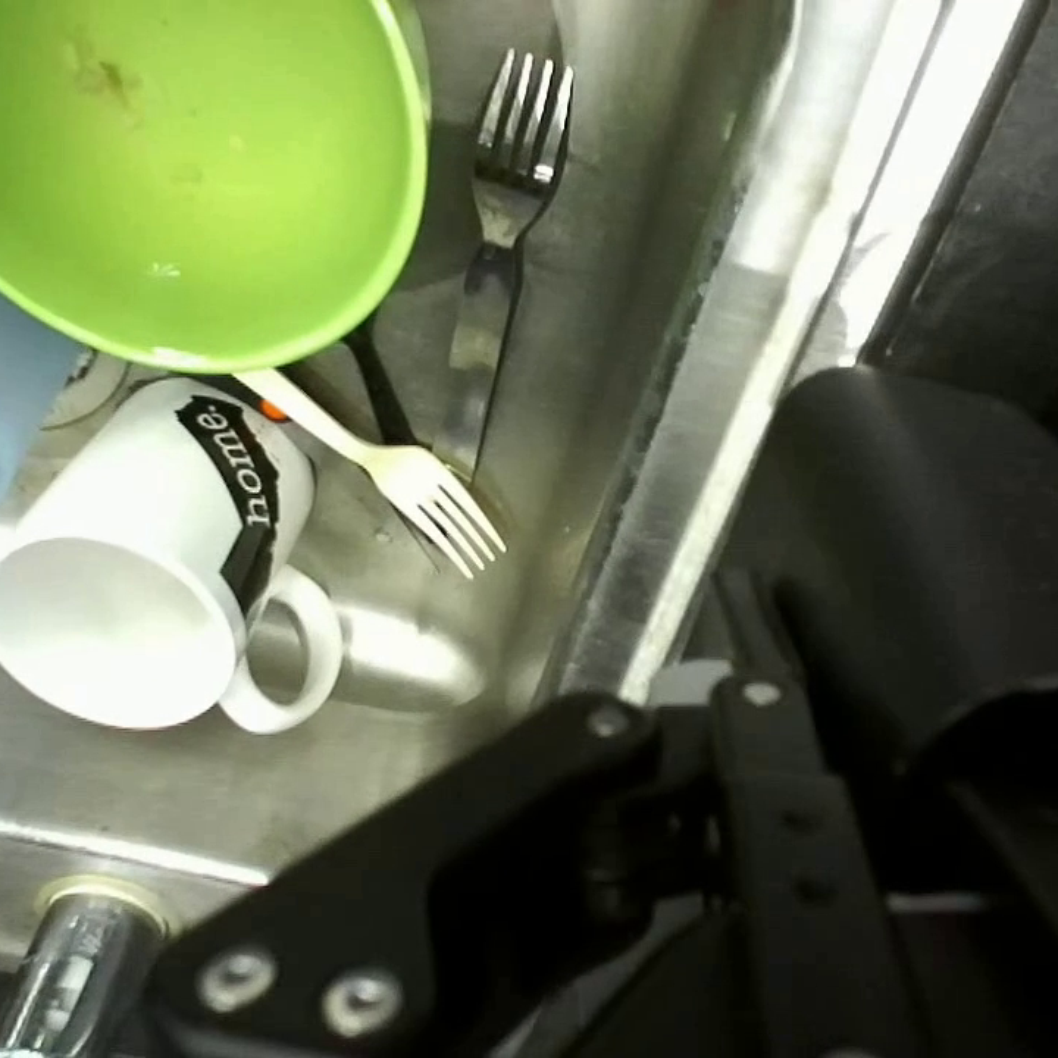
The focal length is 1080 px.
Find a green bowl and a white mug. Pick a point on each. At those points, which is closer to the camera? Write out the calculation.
Green bowl: at (159, 149), depth ≈ 32.9 cm
White mug: at (127, 592), depth ≈ 36.5 cm
Comparison: 32.9 < 36.5
Closer to the camera: green bowl
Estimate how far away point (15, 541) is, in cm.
34.2
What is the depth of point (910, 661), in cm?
11.7
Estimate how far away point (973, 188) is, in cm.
22.8
